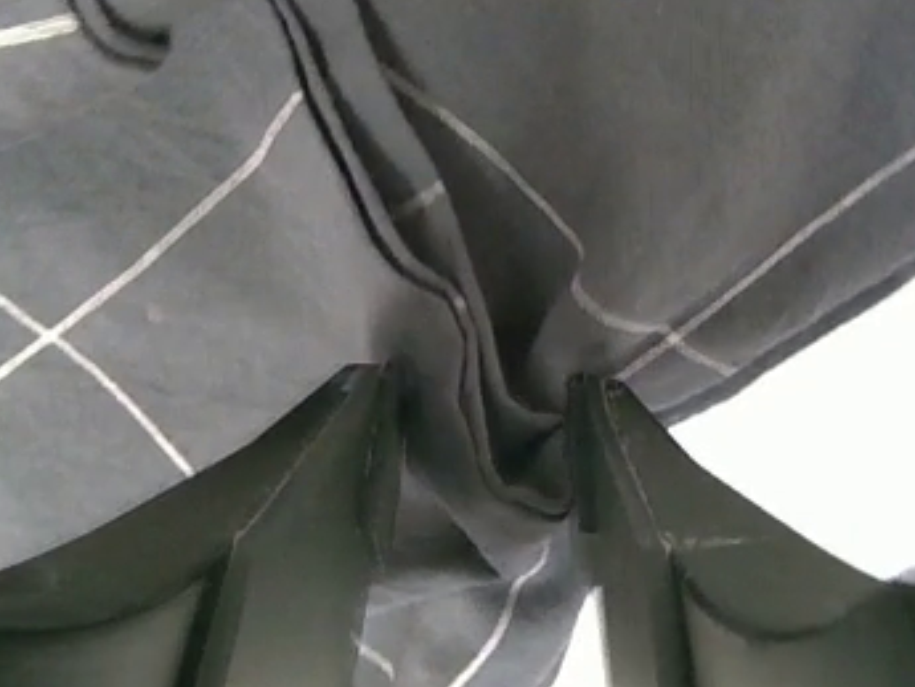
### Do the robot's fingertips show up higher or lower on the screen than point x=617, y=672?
Higher

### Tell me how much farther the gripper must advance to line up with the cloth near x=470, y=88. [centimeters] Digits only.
2.2

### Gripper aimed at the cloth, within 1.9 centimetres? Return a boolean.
False

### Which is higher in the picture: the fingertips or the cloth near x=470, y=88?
The cloth near x=470, y=88

